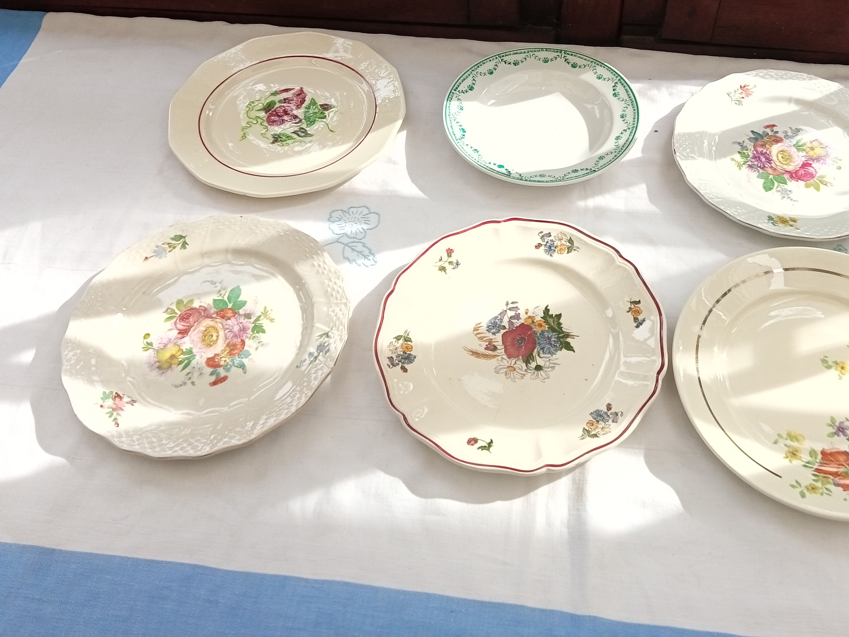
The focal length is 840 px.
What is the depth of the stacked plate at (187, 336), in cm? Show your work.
Edge pixels: (63, 336), (347, 336)
Real size ~ 24.4 cm
Size in pixels = 347 - 63 = 284 px
Depth = focal length * real size / size in pixels = 840 * 24.4 / 284 = 72.2 cm
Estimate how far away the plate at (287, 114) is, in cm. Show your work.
Edge pixels: (169, 114), (405, 114)
Real size ~ 24.9 cm
Size in pixels = 405 - 169 = 236 px
Depth = focal length * real size / size in pixels = 840 * 24.9 / 236 = 88.6 cm
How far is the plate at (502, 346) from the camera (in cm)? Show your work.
Edge pixels: (374, 346), (667, 346)
Real size ~ 25.0 cm
Size in pixels = 667 - 374 = 293 px
Depth = focal length * real size / size in pixels = 840 * 25.0 / 293 = 71.7 cm
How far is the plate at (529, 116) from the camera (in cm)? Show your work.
Edge pixels: (443, 116), (638, 116)
Real size ~ 20.2 cm
Size in pixels = 638 - 443 = 195 px
Depth = focal length * real size / size in pixels = 840 * 20.2 / 195 = 87.0 cm
